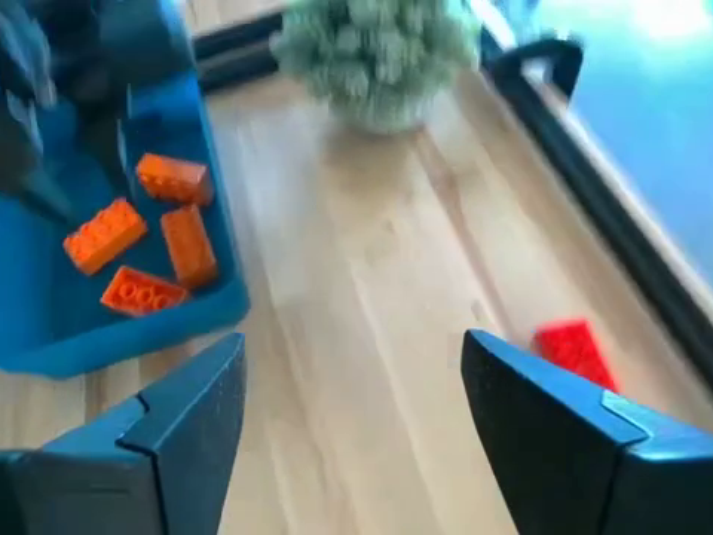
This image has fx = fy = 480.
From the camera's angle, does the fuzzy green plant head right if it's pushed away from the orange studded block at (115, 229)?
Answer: yes
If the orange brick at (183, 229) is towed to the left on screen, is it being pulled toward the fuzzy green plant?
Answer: no
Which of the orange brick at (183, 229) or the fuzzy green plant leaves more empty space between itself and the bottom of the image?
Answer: the fuzzy green plant
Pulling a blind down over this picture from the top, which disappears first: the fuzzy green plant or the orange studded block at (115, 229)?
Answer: the fuzzy green plant
